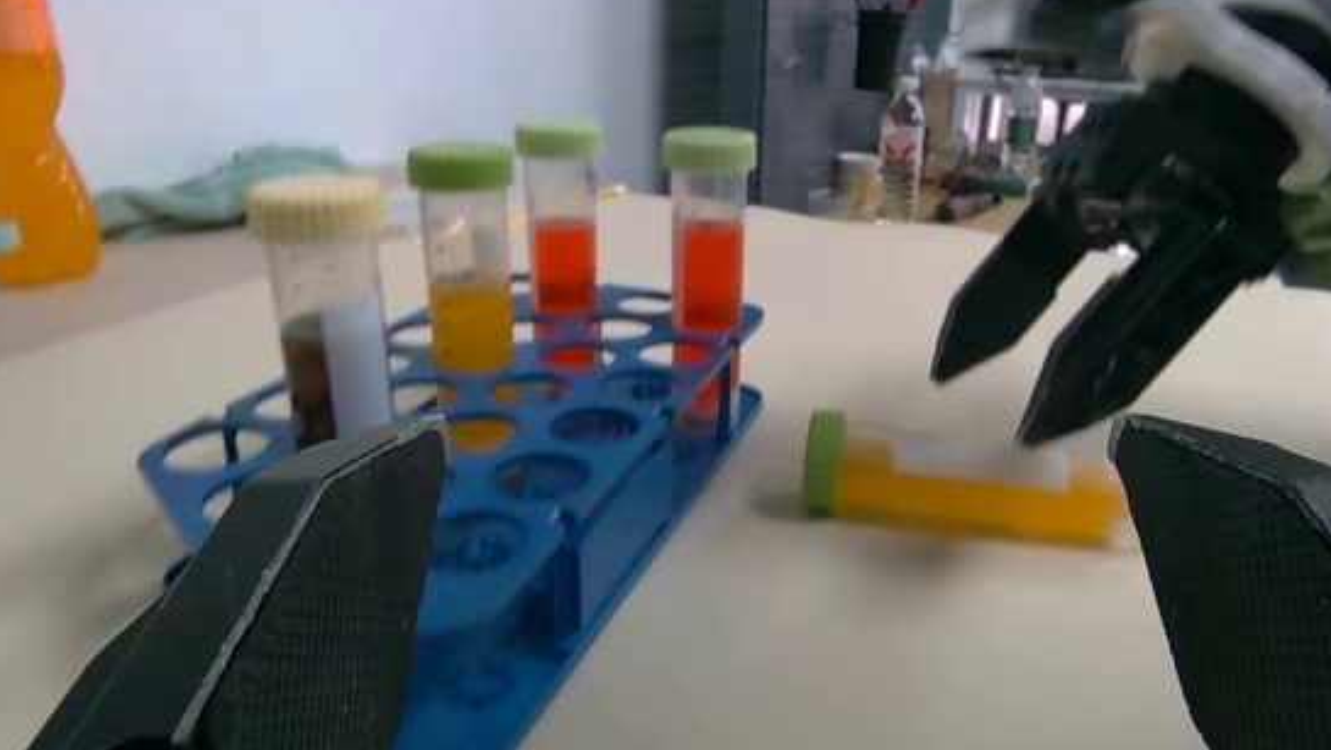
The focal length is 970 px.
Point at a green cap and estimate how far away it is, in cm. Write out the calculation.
Position in the image: (694, 147)
Endpoints: (663, 150), (755, 150)
Span in pixels = 755 - 663 = 92 px
Actual span ~ 3.4 cm
Depth = focal length * actual span / span in pixels = 970 * 3.4 / 92 = 35.8 cm
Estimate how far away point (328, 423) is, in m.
0.262
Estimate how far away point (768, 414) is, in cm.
41.0
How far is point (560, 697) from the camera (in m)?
0.242
